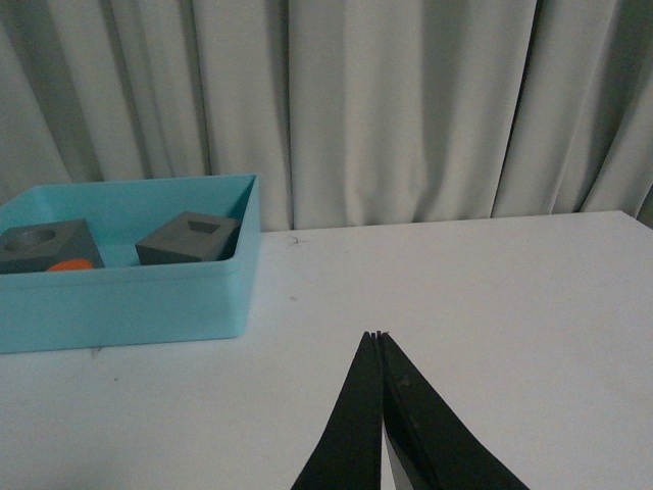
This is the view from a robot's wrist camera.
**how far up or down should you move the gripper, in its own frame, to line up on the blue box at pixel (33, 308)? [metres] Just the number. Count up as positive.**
-0.181

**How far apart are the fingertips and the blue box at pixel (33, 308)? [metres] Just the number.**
0.424

